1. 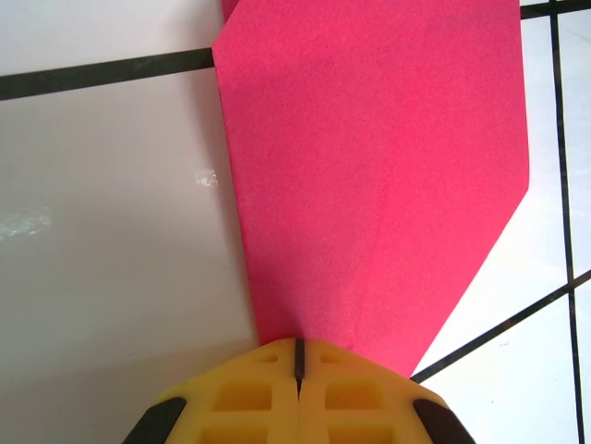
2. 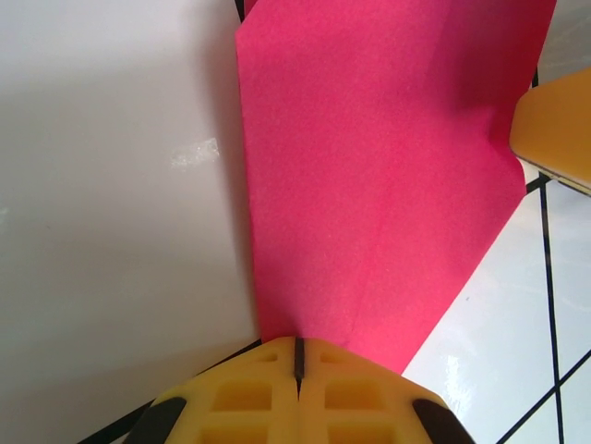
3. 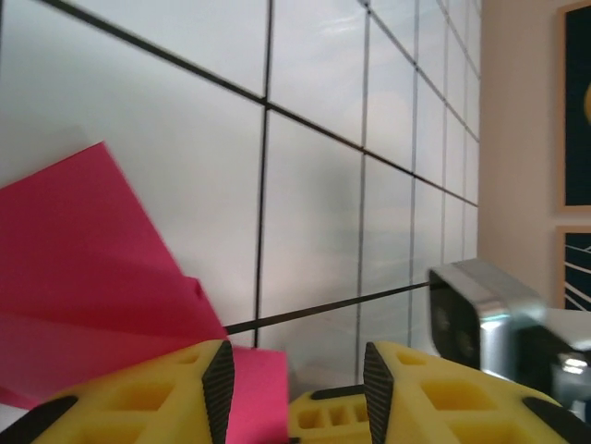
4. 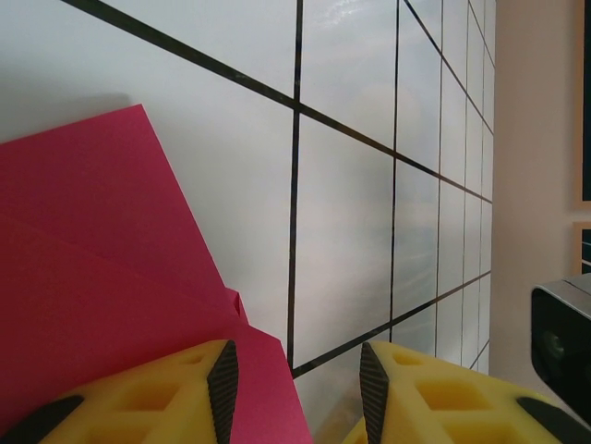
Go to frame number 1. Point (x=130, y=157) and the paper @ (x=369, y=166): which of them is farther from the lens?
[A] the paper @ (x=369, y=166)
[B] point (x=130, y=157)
A
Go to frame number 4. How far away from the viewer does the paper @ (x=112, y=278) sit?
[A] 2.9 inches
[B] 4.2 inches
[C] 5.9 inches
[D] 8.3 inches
A
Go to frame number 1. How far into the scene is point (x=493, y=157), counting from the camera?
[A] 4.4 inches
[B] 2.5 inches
A
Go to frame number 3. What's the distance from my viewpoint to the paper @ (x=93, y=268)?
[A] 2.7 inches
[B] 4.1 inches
B
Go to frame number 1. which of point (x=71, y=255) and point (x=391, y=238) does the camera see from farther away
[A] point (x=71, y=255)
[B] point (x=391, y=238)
B
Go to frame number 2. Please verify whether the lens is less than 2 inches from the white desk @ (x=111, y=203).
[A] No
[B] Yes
A
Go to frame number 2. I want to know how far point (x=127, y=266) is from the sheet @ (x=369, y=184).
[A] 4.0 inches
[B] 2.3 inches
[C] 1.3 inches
B
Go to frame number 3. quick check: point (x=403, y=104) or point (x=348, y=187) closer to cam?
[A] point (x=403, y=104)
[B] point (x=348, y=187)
B
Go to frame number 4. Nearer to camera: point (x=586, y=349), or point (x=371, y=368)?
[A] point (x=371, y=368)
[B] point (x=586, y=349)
A
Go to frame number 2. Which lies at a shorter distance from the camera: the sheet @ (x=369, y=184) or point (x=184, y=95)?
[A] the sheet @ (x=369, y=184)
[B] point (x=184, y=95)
B
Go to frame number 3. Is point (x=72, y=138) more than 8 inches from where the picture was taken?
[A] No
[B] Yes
A
